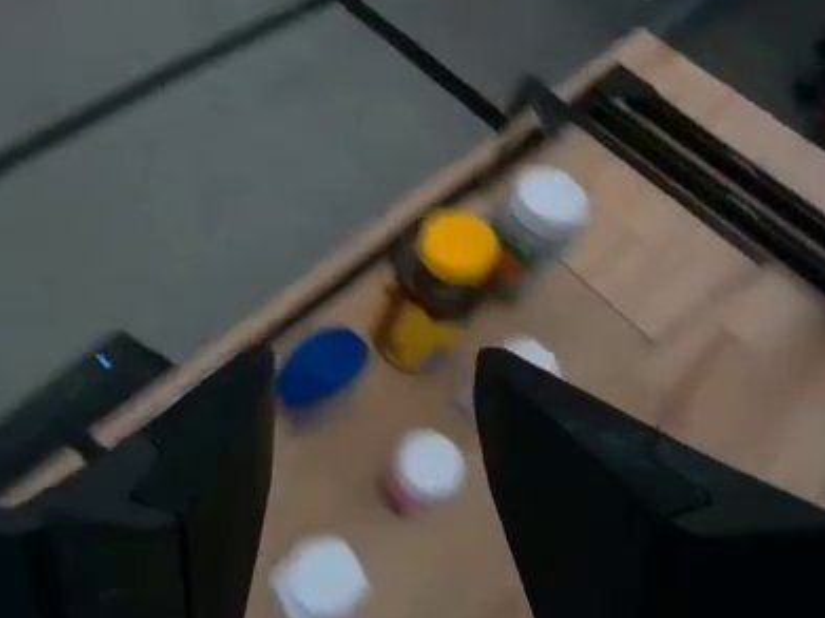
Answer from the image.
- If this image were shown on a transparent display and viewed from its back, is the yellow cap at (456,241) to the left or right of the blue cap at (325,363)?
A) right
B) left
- B
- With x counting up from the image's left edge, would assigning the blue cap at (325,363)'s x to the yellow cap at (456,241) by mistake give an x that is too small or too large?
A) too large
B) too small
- B
